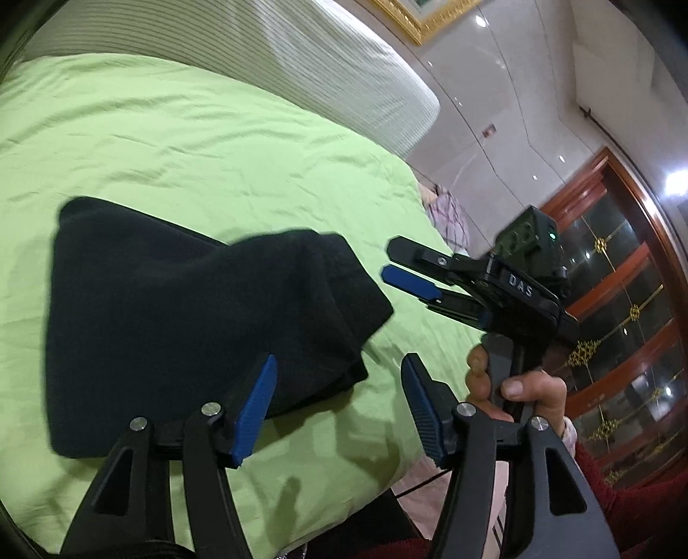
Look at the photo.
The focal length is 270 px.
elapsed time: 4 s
I'd like the distance from the camera to pixel (188,220). Round it. Tell me briefly.

Looking through the camera, pixel (188,220) is about 0.24 metres away.

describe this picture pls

A wide-angle view of a dark folded garment on a light green bed, with a gripper in the foreground and a second one held by a person on the right.

The green bed sheet at (193,141) to pixel (188,220), how far? Round it. Use a full sentence.

The green bed sheet at (193,141) and pixel (188,220) sit about 0.16 metres from each other.

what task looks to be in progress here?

folding dark clothing on a bed

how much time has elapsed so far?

4 s have elapsed.

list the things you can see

dark folded garment, green sheet, striped pillow or bedding, two grippers, a hand, wood-framed glass door, gold picture frame

Between the green bed sheet at (193,141) and pixel (152,225), which is further from where the shot was taken? Use a full sentence.

Ranking pixel (152,225) and the green bed sheet at (193,141) by depth, the farther comes out as the green bed sheet at (193,141).

